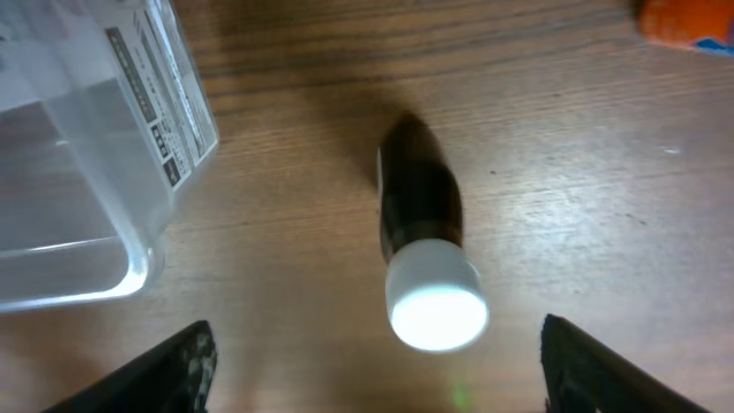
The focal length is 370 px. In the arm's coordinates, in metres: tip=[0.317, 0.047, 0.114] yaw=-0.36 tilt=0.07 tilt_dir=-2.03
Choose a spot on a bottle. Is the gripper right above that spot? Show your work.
Bottle: pixel (423, 248)
Spot straight below the gripper: (366, 158)
Offset right in the image ≈ 0.019 m
Offset up in the image ≈ 0.007 m (as if seen from straight overhead; perspective puts the point's pixel below the landing spot)
Image right, in the arm's axes = (cos(yaw), sin(yaw)) = (cos(-0.36), sin(-0.36)) = (0.936, -0.352)
Image up, in the arm's axes = (-sin(yaw), cos(yaw)) = (0.352, 0.936)
Move = offset right · image right + offset up · image up = 0.019 · (0.936, -0.352) + 0.007 · (0.352, 0.936) = (0.020, 0.000) m
Target = tip + move = (0.317, 0.047) + (0.020, 0.000) = (0.337, 0.047) m
Length of the move = √(0.020² + 0.000²) = 0.02000 m
Lined up (within 0.02 m)? 0.02000 ≥ 0.02, so no
